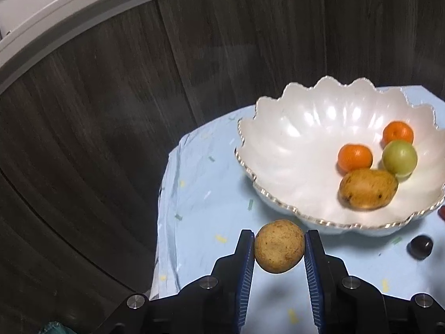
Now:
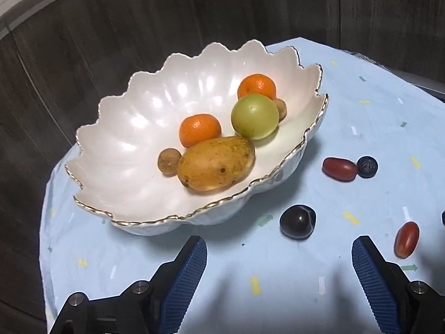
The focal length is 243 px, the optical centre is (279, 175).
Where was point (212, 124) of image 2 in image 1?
[368, 155]
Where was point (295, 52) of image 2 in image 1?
[433, 112]
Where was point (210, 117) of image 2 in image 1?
[367, 150]
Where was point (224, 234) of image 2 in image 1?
[368, 244]
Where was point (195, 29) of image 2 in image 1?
[322, 45]
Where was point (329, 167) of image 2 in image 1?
[444, 212]
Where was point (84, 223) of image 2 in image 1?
[224, 203]
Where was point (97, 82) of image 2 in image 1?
[231, 69]
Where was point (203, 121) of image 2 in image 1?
[362, 152]
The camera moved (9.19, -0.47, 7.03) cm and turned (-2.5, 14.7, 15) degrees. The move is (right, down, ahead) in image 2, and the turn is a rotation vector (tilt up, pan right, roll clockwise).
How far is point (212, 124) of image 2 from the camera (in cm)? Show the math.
Match in image 1: (368, 155)
Lens distortion: too large to triangulate
Depth ≈ 23.1 cm
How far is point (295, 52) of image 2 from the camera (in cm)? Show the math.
Match in image 1: (433, 112)
Lens distortion: too large to triangulate
Depth ≈ 26.0 cm
